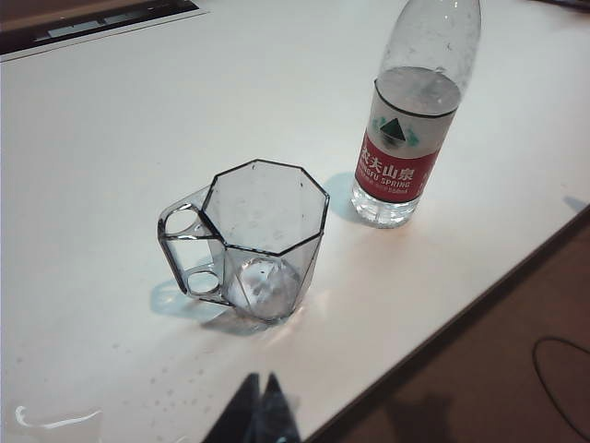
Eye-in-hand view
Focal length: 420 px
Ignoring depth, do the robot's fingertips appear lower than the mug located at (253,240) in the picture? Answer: yes
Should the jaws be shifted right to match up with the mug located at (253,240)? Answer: no
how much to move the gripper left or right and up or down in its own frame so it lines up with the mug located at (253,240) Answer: left by 30mm, down by 88mm
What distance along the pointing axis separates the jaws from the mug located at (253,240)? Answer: 209mm
